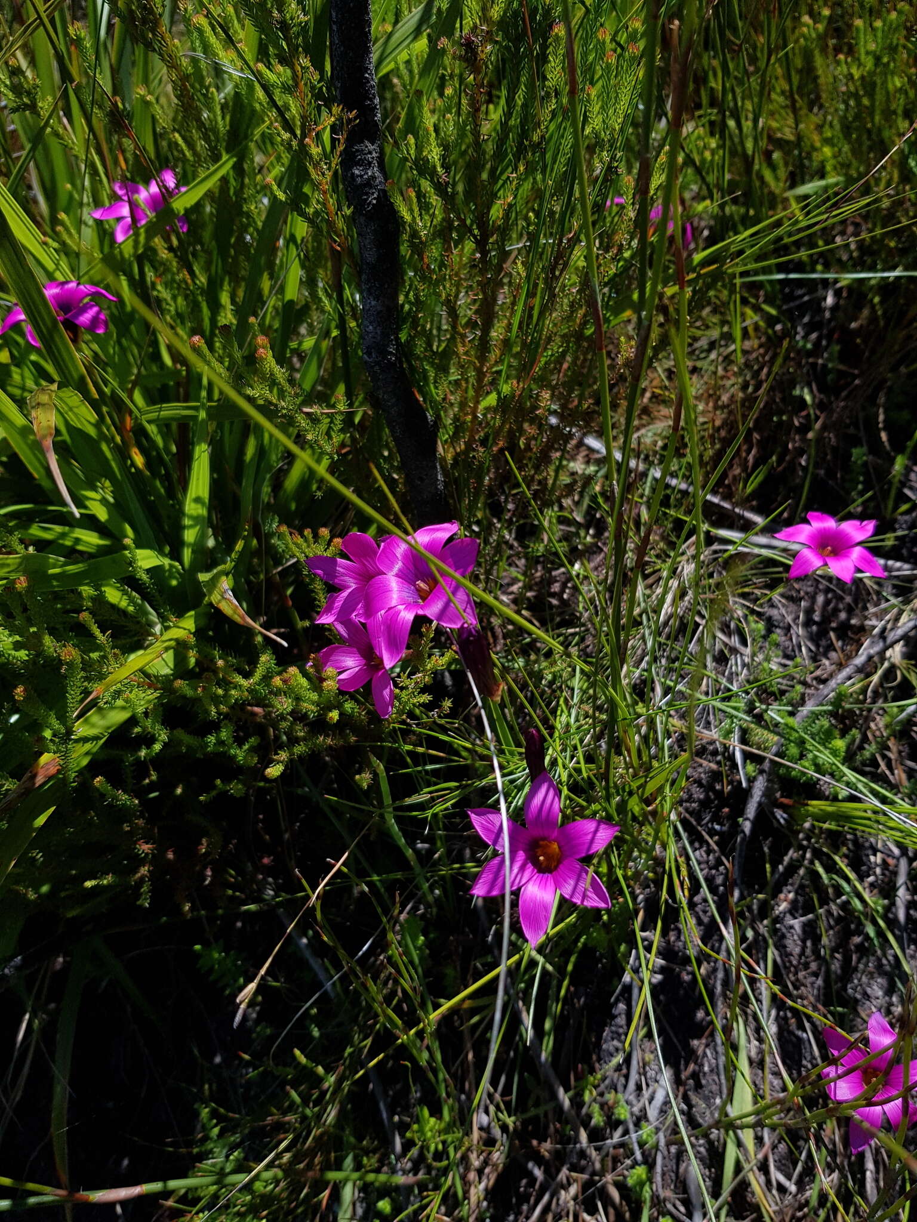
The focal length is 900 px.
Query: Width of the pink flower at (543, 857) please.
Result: 0.051 metres.
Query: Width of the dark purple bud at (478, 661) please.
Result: 0.010 metres.
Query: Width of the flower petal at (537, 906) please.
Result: 0.012 metres.
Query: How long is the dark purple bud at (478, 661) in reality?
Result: 0.029 metres.
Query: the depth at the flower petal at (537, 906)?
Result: 0.307 metres.
